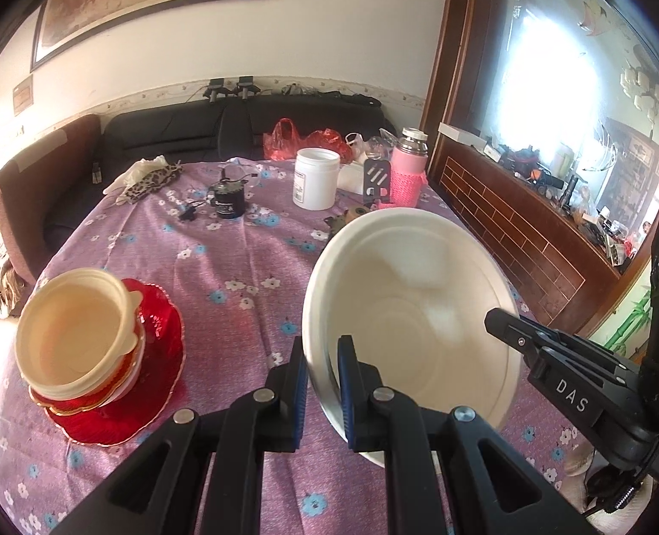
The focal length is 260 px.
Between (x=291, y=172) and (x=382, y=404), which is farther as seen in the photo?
(x=291, y=172)

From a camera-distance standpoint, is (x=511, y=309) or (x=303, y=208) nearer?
(x=511, y=309)

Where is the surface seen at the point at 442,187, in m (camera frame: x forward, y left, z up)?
(1.339, -0.636, 0.453)

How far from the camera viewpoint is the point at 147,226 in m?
0.408

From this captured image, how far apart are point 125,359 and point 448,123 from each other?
1648 millimetres

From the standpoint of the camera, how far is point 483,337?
16.2 cm

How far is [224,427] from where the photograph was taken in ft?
0.192

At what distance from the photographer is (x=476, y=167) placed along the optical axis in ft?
3.402

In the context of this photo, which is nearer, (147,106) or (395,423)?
(395,423)

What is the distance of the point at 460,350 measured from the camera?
170 millimetres

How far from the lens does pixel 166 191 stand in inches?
19.96

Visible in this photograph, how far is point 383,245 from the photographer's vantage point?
15.7 centimetres

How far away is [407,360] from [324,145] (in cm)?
119.6

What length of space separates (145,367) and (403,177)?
498 millimetres

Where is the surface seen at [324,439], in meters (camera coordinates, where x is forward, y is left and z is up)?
(0.207, 0.004, -0.160)

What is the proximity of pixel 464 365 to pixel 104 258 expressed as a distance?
516mm

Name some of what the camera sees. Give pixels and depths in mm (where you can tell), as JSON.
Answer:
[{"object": "pink-sleeved flask", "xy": [407, 167], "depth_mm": 447}, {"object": "cream bowl", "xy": [74, 333]}, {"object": "purple floral tablecloth", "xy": [241, 265], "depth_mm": 363}, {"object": "large white bowl", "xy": [411, 312], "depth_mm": 180}, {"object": "red plate", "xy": [155, 371], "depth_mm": 213}, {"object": "wooden ledge", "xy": [518, 227], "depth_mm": 838}]

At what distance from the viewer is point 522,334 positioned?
12.0 centimetres
